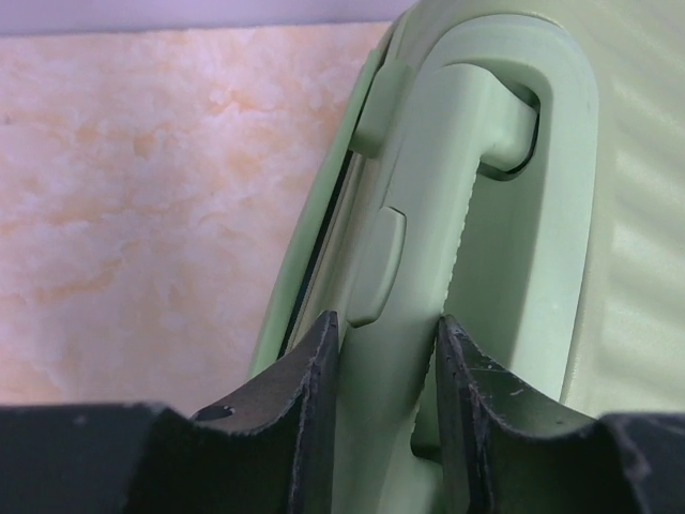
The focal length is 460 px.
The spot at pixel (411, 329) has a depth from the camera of 13 centimeters.
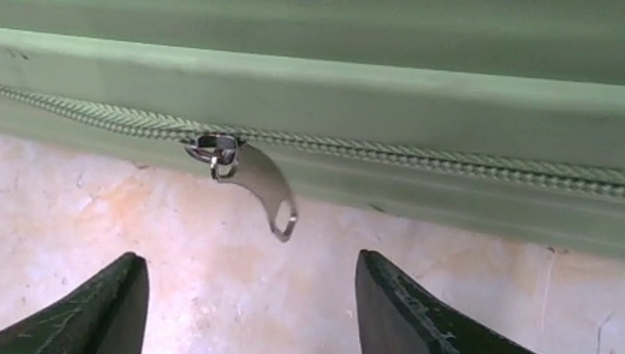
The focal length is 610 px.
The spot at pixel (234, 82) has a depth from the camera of 12 centimeters.
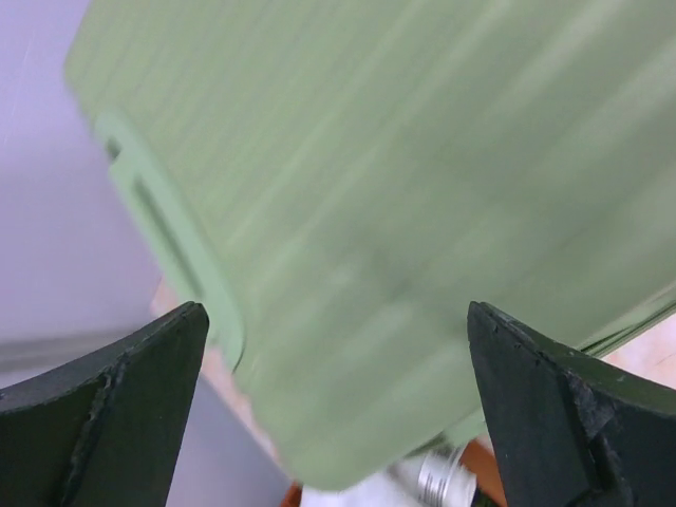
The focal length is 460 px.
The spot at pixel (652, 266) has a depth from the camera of 17 centimeters.
